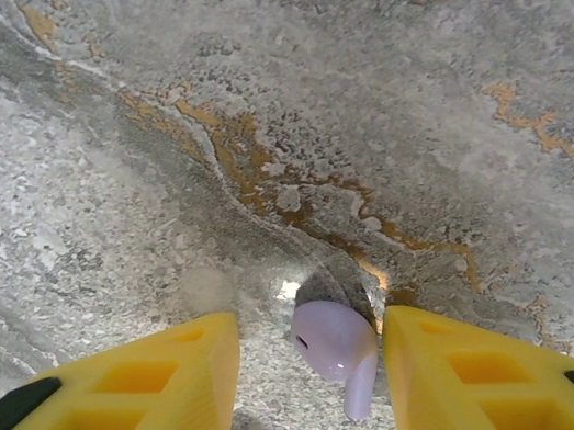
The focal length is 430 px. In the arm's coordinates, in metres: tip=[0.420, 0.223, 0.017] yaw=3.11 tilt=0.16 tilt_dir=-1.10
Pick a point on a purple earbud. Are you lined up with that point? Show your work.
Purple earbud: pixel (333, 341)
Going straight down, the gripper lands at: (311, 329)
Error right in the picture ≈ 0.005 m
Error up in the picture ≈ 0.003 m
Picture right, in the arm's axes = (cos(yaw), sin(yaw)) = (cos(3.11), sin(3.11)) = (-1.000, 0.032)
Picture up, in the arm's axes = (-sin(yaw), cos(yaw)) = (-0.032, -1.000)
Move = error right × picture right + error up × picture up = 0.005 × (-1.000, 0.032) + 0.003 × (-0.032, -1.000) = (-0.005, -0.003) m
Goal = tip + move = (0.420, 0.223) + (-0.005, -0.003) = (0.415, 0.220) m
Length of the move = √((-0.005)² + (-0.003)²) = 0.006 m
Lined up (within 0.02 m)? 0.006 < 0.02, so yes
